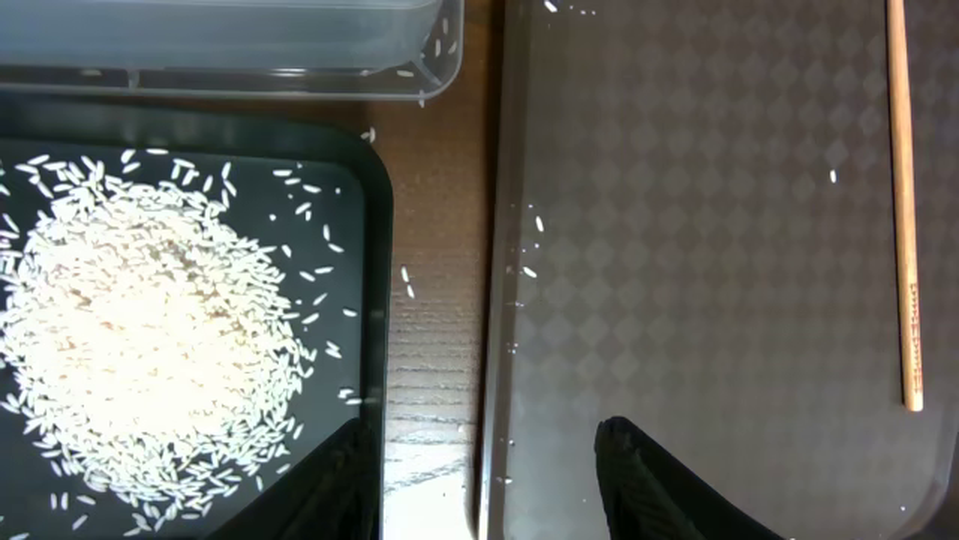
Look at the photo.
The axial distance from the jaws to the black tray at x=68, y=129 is 4.2 in.
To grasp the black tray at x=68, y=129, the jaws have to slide left.
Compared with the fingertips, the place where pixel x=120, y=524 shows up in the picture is lower.
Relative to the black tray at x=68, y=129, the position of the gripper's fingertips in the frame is lower.
